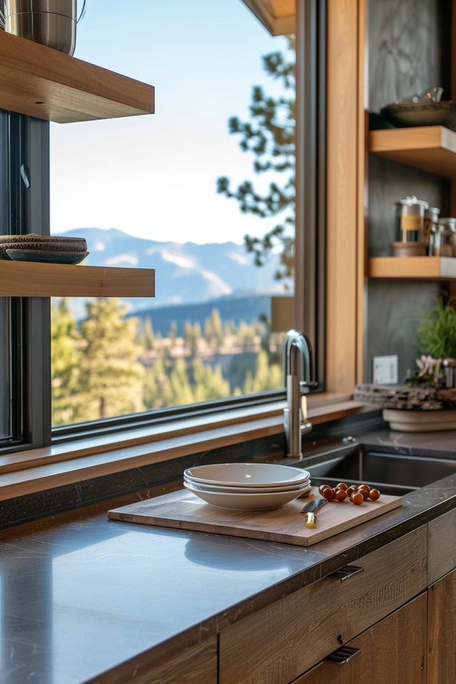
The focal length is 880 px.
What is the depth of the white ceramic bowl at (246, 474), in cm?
184.3
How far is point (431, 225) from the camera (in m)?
3.121
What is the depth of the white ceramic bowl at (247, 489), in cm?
164.4
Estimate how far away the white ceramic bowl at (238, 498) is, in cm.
165.0
